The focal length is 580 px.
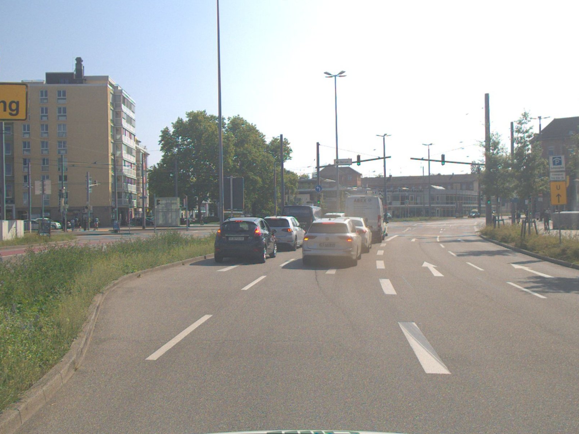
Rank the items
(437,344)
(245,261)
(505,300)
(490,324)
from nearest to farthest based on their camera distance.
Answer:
(437,344)
(490,324)
(505,300)
(245,261)

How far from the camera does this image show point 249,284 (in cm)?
1308

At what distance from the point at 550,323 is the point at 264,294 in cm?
518

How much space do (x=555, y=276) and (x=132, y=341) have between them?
12.2 metres

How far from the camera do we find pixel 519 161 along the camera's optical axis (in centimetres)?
2816

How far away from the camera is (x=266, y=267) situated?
1730cm

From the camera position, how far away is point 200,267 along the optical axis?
56.8 feet

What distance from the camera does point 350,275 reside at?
15526 millimetres

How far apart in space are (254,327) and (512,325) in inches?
145

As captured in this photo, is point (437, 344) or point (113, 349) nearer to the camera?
point (113, 349)

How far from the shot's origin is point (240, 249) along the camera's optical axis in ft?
61.3

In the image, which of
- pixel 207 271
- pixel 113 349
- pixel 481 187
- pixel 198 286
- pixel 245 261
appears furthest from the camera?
pixel 481 187

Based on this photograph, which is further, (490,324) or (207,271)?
(207,271)

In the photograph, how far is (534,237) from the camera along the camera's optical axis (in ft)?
83.9

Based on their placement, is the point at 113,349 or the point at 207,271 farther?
the point at 207,271

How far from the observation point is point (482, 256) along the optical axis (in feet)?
74.4

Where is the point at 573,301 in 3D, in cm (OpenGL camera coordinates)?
(524, -149, -1087)

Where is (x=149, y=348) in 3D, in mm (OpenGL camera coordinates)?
(-1637, -1457, -6808)

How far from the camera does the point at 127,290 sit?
38.7 ft

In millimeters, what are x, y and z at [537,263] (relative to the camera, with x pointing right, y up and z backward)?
(8222, -1470, -19447)

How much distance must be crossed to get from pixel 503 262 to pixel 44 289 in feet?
49.4

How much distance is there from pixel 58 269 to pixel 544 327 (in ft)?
27.1

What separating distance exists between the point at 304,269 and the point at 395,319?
798 centimetres
